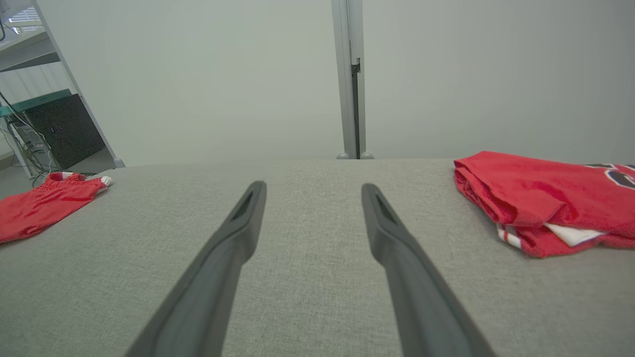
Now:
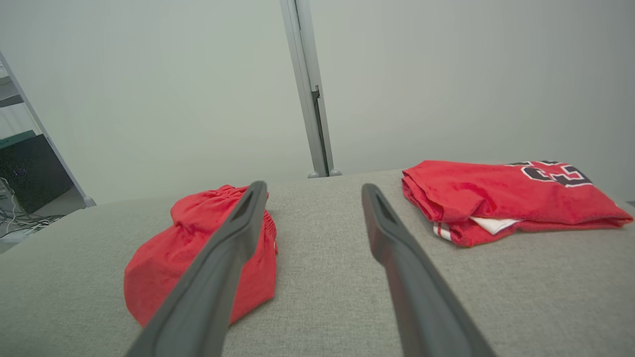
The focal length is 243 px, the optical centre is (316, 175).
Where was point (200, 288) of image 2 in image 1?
on the gripper
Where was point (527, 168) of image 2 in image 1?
[611, 172]
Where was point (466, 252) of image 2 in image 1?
[538, 263]
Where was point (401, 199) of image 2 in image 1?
[453, 192]
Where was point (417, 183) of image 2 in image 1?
[477, 176]
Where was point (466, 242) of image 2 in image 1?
[539, 252]
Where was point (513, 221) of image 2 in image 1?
[596, 233]
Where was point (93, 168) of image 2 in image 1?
[124, 130]
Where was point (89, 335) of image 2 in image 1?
[109, 304]
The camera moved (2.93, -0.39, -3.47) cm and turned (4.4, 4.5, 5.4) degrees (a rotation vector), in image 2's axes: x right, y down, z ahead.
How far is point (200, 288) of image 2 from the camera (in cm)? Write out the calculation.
In image 1: it moves with the camera, so can't triangulate
Estimated depth ≈ 6.0 cm
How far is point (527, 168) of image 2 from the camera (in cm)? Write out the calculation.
In image 1: (611, 172)
Lens distortion: too large to triangulate
Estimated depth ≈ 30.6 cm
